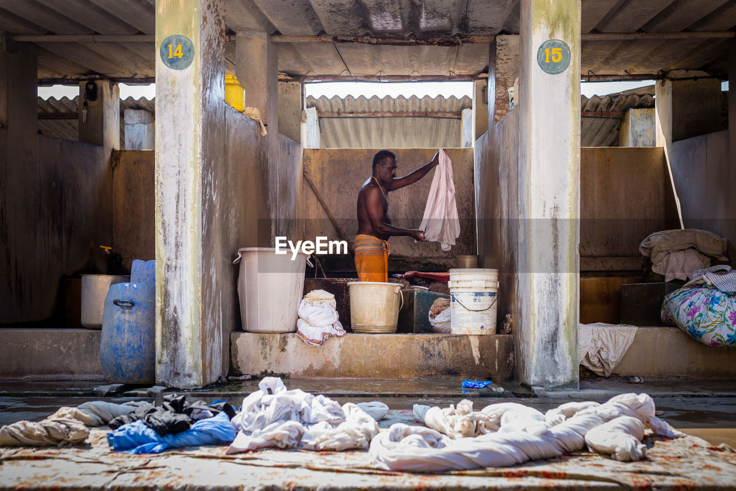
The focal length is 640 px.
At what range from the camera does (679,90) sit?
9.43 metres

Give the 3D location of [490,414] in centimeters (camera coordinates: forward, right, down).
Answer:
(402, 77, 106)

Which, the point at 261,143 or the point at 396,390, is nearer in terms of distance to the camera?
the point at 396,390

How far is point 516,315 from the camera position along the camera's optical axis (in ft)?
19.8

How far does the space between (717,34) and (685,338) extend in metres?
4.02

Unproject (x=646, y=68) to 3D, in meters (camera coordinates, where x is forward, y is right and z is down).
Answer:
(9.40, 4.09, -2.60)

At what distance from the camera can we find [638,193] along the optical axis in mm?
9914

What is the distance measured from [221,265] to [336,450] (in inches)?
113

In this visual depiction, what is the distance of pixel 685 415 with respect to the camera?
4.62m

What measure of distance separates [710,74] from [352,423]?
27.2 ft

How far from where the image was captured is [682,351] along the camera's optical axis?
6.32 meters

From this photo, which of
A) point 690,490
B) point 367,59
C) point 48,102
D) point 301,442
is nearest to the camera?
point 690,490

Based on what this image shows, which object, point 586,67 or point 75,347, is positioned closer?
point 75,347

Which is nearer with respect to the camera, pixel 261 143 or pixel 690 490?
pixel 690 490

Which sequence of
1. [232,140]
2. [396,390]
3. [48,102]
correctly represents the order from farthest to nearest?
[48,102] → [232,140] → [396,390]

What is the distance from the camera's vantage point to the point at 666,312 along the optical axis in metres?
6.62

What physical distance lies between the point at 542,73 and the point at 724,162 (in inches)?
163

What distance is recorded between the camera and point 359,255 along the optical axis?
7.55 m

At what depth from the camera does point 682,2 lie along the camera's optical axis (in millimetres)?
7043

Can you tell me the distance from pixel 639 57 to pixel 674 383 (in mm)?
4977

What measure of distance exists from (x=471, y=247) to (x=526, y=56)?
4.82m

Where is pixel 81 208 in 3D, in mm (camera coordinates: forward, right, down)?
(9688, -4325, -565)

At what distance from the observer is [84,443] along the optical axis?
3.79 m
